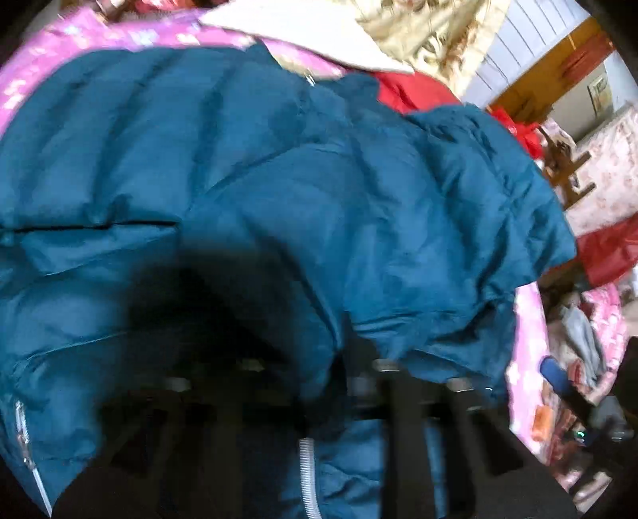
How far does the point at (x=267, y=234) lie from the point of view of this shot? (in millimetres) about 107 mm
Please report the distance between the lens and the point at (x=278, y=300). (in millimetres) about 102 mm
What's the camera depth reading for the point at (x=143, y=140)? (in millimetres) about 104 mm
